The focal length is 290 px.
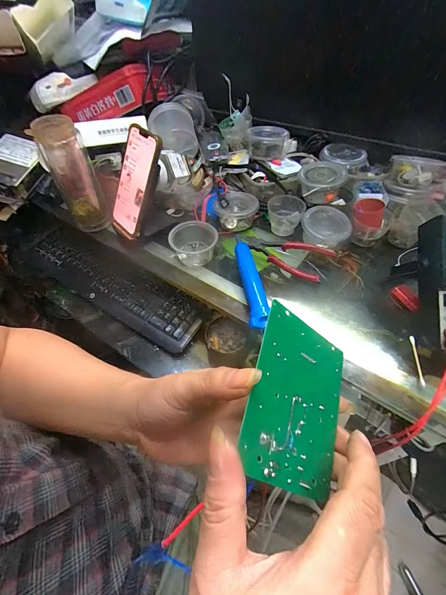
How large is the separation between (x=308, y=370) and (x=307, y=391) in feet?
0.05

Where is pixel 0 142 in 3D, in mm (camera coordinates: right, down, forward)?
(-436, -304, 567)

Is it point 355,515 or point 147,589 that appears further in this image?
point 147,589

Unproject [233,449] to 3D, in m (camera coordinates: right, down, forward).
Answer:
(0.005, 0.077, 0.146)

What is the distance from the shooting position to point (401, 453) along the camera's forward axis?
0.47 metres

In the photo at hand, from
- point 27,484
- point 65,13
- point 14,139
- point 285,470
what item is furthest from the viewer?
point 14,139

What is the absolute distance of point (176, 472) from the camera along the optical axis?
45.0 centimetres

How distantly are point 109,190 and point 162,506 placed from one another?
533mm

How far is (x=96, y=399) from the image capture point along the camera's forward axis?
0.27 metres

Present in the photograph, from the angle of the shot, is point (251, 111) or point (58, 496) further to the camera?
point (251, 111)

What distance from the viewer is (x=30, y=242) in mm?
646

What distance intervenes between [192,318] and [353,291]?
0.30 meters

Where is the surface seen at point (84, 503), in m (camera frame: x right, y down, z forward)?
(-0.138, 0.205, 0.287)

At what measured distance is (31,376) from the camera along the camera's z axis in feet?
0.97

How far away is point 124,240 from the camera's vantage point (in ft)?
1.68

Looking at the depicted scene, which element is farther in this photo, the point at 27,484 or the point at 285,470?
the point at 27,484

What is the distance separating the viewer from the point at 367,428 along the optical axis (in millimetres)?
462

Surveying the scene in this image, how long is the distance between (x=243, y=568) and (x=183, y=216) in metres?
0.51

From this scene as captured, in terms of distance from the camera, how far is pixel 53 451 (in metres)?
0.30

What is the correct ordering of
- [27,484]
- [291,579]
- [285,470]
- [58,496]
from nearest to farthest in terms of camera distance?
[291,579] < [285,470] < [27,484] < [58,496]

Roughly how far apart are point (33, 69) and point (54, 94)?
2.71 inches

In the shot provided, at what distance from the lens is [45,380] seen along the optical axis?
29.4cm

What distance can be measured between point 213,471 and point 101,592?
0.25m
